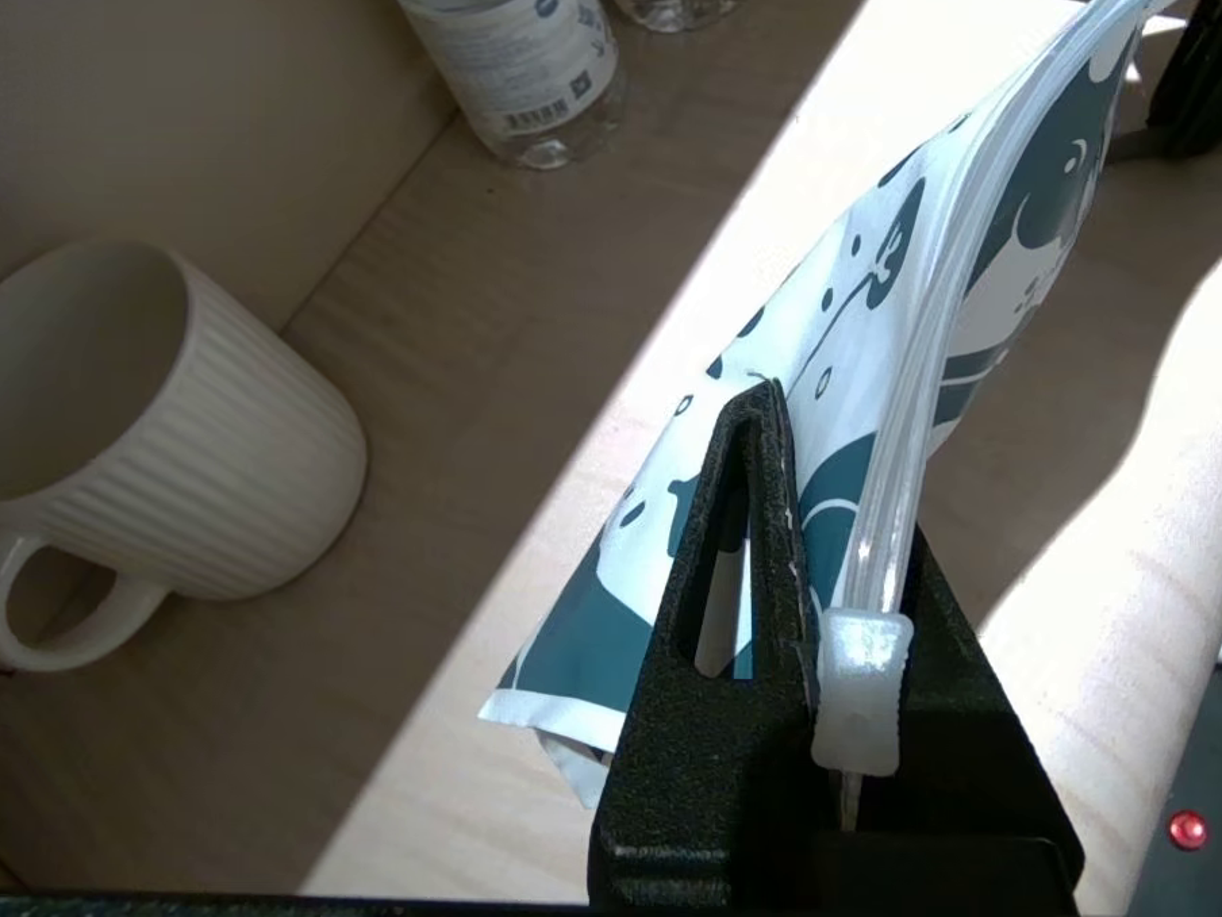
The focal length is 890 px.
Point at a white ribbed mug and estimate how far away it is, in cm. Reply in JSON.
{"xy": [142, 441], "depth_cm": 23.6}
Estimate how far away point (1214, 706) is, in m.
0.693
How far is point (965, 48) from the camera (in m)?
0.357
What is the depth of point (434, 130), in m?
0.398
